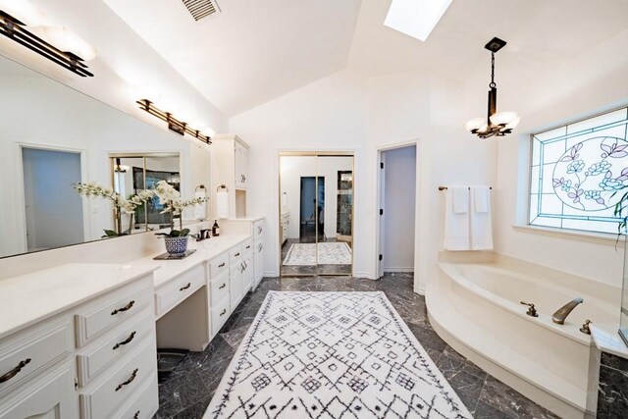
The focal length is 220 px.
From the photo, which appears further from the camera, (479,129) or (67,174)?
(479,129)

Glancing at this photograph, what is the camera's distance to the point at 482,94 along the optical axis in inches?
110

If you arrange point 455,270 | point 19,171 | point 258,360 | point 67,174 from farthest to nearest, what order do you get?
point 455,270
point 258,360
point 67,174
point 19,171

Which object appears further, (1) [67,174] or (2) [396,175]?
(2) [396,175]

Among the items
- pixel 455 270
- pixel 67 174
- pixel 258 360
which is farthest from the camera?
pixel 455 270

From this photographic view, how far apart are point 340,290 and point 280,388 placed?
1.70 metres

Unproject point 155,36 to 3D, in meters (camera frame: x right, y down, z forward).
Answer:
(-1.34, -1.45, 1.82)

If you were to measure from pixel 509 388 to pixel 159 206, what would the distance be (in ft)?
9.92

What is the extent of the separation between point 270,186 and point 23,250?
267 cm

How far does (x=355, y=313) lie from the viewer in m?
2.44

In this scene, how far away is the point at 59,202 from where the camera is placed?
1.21 meters

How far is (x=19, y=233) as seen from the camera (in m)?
1.04

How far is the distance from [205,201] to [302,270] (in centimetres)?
201

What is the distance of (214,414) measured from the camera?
4.26 feet

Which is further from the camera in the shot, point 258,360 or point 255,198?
point 255,198

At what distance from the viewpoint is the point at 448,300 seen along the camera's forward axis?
2463mm

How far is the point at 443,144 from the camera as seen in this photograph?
286 centimetres

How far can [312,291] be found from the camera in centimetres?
301

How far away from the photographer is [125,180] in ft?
5.21

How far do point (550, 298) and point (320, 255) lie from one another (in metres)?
2.91

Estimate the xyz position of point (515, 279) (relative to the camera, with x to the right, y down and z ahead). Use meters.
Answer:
(2.24, 0.77, 2.39)

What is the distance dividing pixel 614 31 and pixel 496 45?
743 mm

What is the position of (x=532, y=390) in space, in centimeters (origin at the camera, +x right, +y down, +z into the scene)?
(140, 116, 138)
